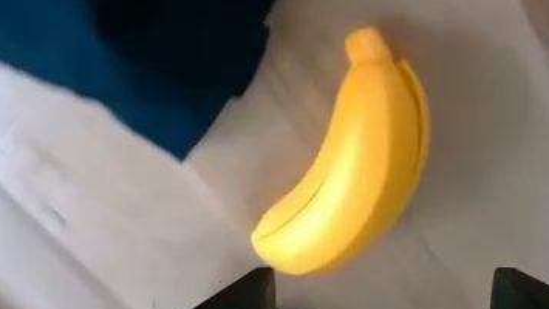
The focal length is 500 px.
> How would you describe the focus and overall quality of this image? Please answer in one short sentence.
The image is soft and somewhat blurry, with little fine detail.
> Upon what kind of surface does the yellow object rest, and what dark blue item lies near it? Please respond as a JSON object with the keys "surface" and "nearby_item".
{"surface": "pale, wood-like surface", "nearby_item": "dark blue cloth"}
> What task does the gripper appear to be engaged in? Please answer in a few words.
Possibly reaching for a toy banana
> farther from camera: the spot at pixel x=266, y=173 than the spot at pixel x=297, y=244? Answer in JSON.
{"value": true}
